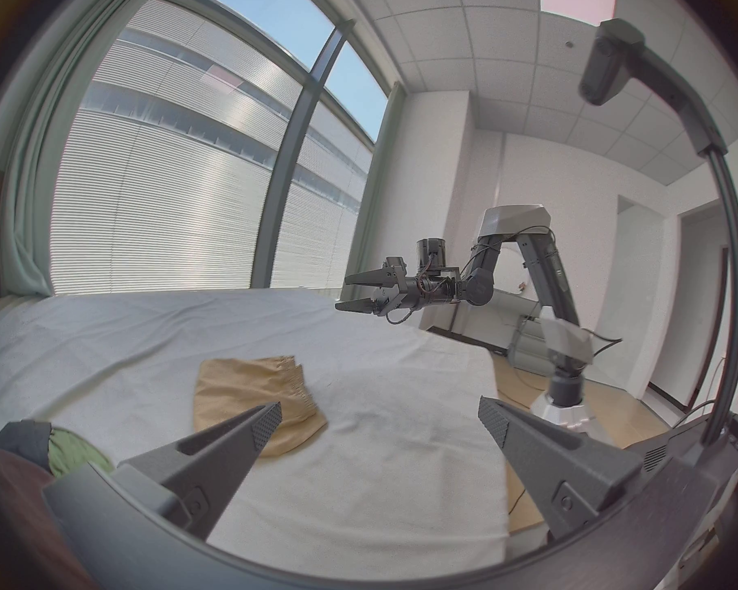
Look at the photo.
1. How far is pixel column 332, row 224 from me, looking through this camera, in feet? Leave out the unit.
6.3
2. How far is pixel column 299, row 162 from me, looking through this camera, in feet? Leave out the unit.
4.6
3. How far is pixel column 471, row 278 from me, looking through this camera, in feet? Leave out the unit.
1.2
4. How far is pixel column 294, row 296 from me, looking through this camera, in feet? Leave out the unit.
4.4
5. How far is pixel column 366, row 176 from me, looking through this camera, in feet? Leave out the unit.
7.1
